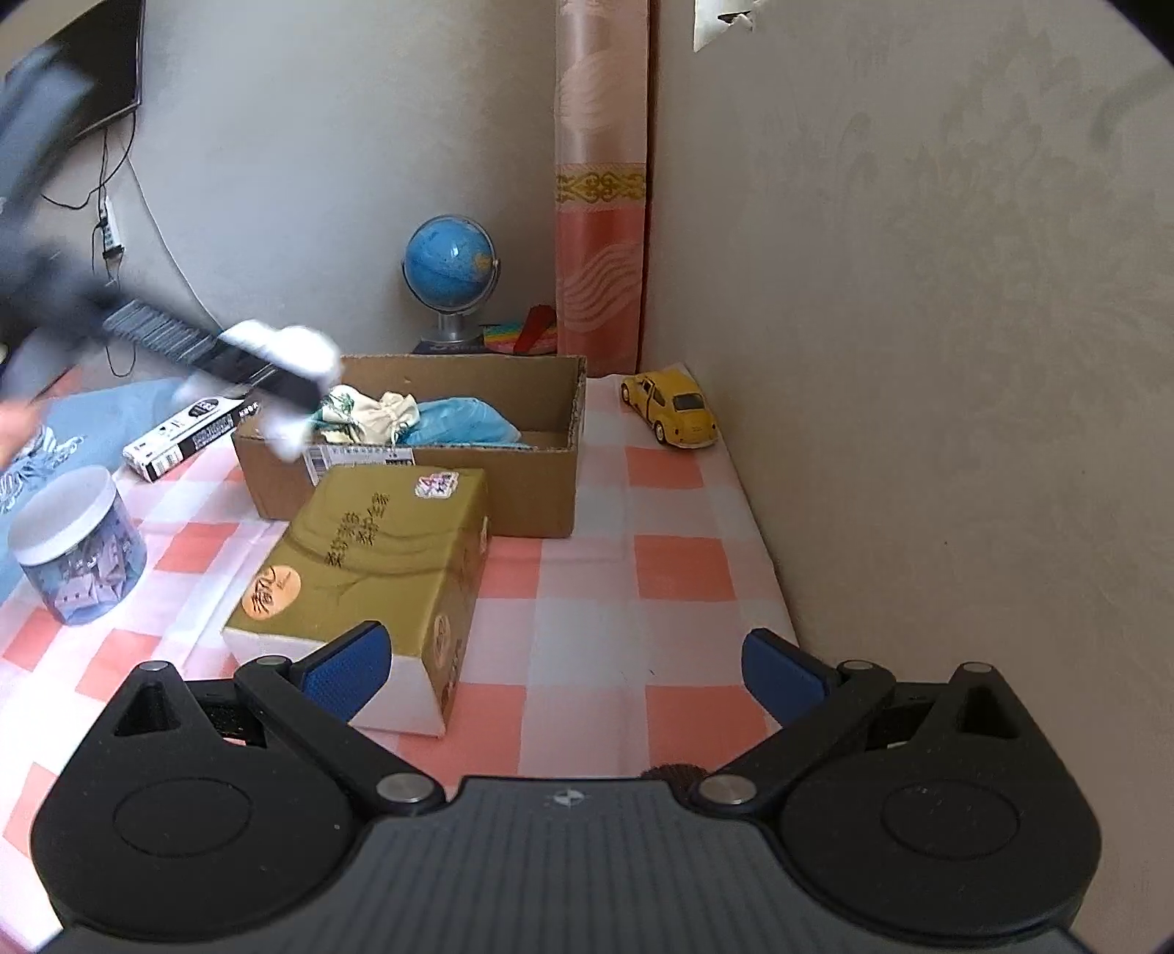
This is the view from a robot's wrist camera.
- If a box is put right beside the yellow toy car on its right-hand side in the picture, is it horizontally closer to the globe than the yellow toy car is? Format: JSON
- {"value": "no"}
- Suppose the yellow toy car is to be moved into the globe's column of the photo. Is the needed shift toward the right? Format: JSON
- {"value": "no"}
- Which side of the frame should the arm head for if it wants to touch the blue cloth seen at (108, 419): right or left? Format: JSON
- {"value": "left"}
